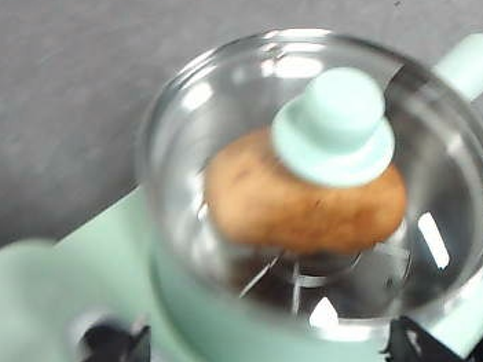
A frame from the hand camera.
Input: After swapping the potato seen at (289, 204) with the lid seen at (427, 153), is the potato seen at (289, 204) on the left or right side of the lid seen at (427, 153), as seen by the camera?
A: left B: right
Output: B: right
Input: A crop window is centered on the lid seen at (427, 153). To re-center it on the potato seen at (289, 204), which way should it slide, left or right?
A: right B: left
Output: B: left
